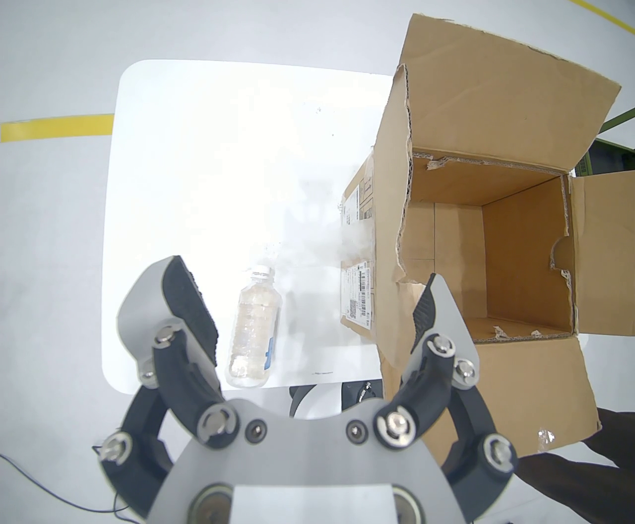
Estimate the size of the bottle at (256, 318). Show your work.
Physical size ≈ 18.4 cm
Edge pixels: (246, 387), (264, 265)
Size in the image = √((264 − 246)² + (387 − 265)²) = 123 px
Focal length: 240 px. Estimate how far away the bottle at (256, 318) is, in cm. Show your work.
Depth = focal length × physical size / size in the image = 240 × 18.4 / 123 = 35.9 cm
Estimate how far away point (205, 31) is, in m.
1.074
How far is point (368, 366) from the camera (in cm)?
42.3
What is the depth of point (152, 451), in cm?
6.8
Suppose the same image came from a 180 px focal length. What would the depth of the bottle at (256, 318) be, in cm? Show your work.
Depth = focal length × physical size / size in the image = 180 × 18.4 / 123 = 26.9 cm
